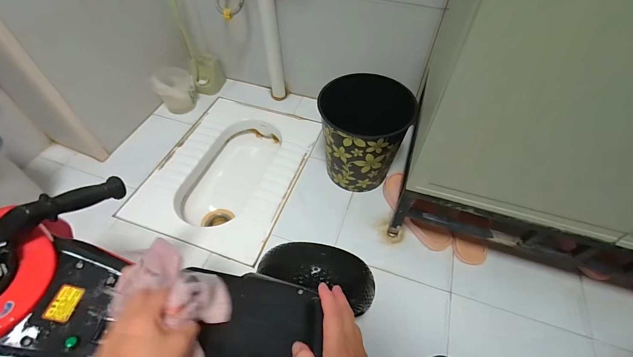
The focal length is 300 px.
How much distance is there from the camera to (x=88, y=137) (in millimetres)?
897

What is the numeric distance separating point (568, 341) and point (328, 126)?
0.71m

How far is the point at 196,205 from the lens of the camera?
97.2 centimetres

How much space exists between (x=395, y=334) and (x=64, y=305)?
572mm

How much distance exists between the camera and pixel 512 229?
701mm

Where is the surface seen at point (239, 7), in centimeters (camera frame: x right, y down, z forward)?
(-22.4, -49.6, 86.5)

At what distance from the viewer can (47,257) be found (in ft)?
1.24

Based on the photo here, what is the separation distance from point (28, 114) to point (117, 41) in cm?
33.2

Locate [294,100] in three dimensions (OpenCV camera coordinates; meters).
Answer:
(-0.085, -0.297, 1.139)

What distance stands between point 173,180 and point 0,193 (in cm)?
37.2

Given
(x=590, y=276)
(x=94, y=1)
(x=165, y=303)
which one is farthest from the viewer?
(x=94, y=1)

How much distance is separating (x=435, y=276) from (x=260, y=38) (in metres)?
0.88

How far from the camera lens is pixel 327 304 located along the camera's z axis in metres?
0.34

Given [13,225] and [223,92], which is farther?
[223,92]

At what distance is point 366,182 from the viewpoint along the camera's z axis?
84.0 centimetres

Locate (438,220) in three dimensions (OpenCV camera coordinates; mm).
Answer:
(275, 95, 670)

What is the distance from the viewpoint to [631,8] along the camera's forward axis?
1.784 ft

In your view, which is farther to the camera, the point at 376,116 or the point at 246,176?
the point at 246,176

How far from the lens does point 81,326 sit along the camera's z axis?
36.2 cm

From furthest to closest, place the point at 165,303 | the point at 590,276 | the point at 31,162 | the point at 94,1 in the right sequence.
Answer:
1. the point at 31,162
2. the point at 94,1
3. the point at 590,276
4. the point at 165,303

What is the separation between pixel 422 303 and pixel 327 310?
363 millimetres

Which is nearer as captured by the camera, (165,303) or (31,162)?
(165,303)

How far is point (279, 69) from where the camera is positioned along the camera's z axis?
3.513 feet
